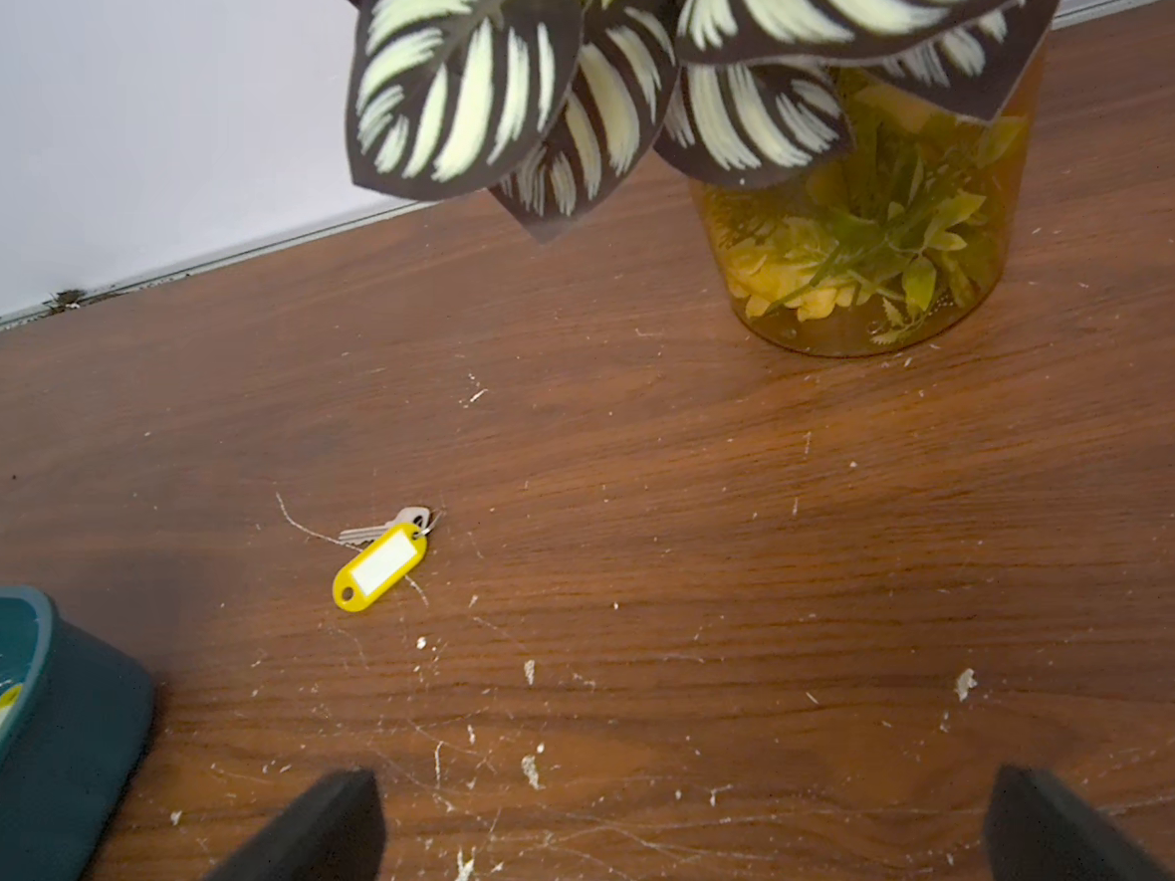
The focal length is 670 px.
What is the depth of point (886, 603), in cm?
25.3
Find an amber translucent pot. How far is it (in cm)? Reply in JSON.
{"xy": [861, 255], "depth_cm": 27.5}
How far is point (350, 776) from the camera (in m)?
0.09
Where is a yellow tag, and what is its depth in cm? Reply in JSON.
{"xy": [390, 557], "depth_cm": 32.9}
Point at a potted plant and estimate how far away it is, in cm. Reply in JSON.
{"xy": [782, 14], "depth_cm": 10.9}
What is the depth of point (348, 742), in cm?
28.8
